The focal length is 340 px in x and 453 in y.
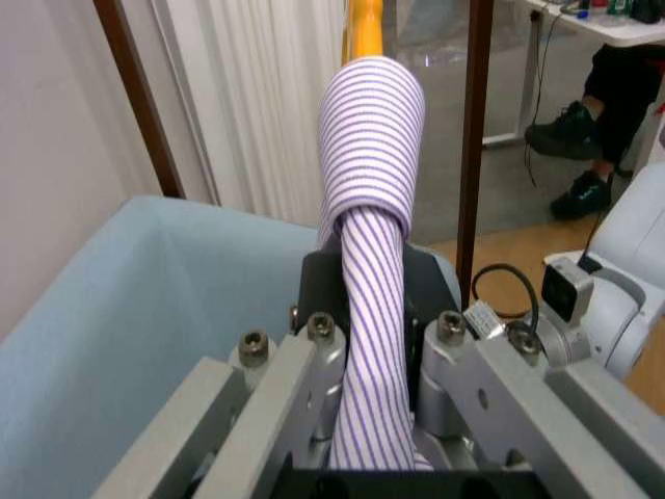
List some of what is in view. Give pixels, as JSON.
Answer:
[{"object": "yellow hanger", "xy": [363, 25]}, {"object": "striped cloth", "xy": [369, 167]}]

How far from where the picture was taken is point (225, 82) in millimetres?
1003

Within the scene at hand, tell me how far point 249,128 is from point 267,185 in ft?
0.52

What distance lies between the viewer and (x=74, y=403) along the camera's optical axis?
0.45 meters

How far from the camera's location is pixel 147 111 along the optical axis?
0.67 metres

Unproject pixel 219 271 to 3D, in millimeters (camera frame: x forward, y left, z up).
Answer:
(702, 229, -30)

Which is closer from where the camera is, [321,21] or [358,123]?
[358,123]

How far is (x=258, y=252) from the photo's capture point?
2.284ft

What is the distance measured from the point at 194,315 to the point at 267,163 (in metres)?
0.53

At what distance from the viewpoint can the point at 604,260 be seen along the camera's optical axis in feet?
1.49

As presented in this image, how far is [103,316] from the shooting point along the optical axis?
1.707 ft

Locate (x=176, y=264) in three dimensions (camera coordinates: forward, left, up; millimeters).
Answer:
(678, 310, -18)

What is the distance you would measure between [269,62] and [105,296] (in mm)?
688

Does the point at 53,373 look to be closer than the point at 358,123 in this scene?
No

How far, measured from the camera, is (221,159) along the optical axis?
43.18 inches

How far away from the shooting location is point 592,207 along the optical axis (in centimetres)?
152.7

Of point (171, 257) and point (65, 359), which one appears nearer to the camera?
point (65, 359)

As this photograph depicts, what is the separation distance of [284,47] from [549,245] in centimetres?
126.1
